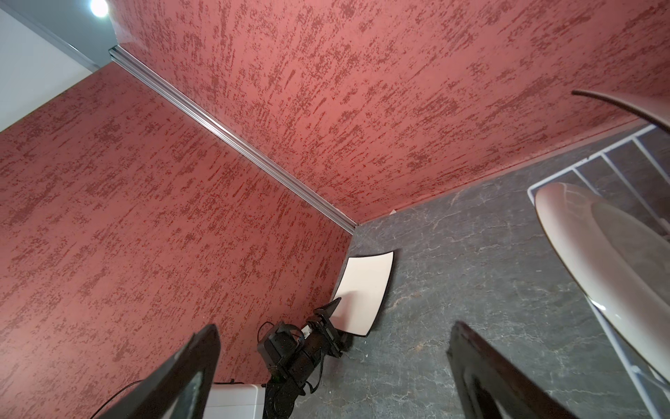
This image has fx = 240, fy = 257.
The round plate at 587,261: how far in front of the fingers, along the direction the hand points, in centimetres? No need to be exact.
7 cm

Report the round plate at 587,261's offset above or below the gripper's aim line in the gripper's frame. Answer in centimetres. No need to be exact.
down: 2 cm

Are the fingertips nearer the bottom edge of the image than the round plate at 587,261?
yes

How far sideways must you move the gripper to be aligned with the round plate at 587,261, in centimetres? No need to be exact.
right: 19 cm

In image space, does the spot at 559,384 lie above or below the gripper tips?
below

